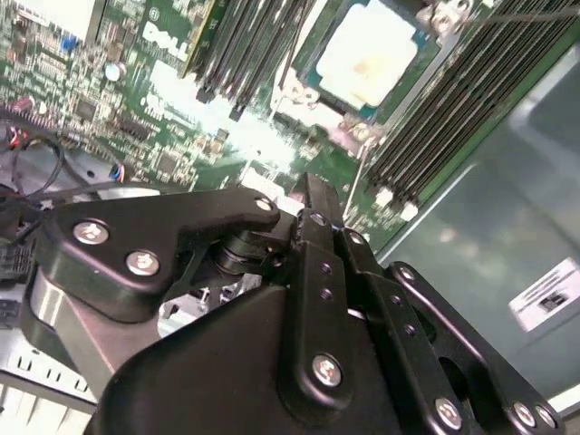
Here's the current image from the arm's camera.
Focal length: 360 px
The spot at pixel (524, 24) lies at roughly 19 cm from the camera.
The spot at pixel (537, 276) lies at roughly 15 cm from the camera.
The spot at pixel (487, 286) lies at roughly 17 cm from the camera.
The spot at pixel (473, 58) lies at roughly 20 cm from the camera.
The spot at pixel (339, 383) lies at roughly 6 cm from the camera.
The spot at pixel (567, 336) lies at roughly 13 cm from the camera.
